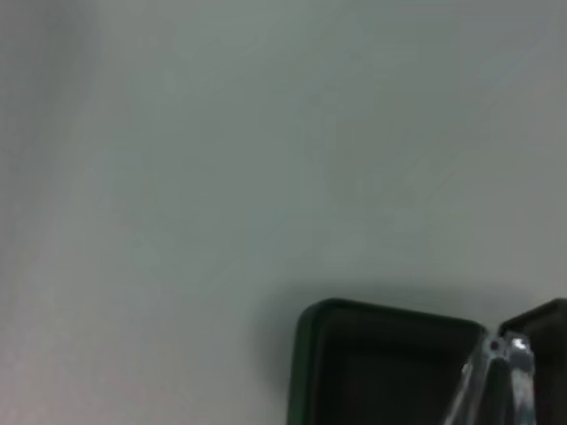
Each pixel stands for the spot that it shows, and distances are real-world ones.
What's the straight distance from pixel (x=413, y=186) over to pixel (x=72, y=45)? Roughly is fine. -> 13 centimeters
I want to know how far pixel (x=89, y=405) is from the camera. Roughly is fine. -> 24 centimeters
Is the camera closer to pixel (x=31, y=161) than to pixel (x=413, y=186)? Yes or no? -> yes
depth of pixel (x=219, y=252)
Roughly is fine. -> 27 centimeters
Guess how far pixel (x=72, y=45) is from the lens. Roughly is fine. -> 27 centimeters
Give me the direct distance from pixel (x=89, y=405) to pixel (x=320, y=180). Roughly is fine. -> 11 centimeters
Please compute the straight-line distance between pixel (x=277, y=263) and pixel (x=219, y=252). Roughly is fine. -> 2 centimeters
Could you estimate how far pixel (x=277, y=263) is from the camera? Roughly is fine. -> 27 centimeters
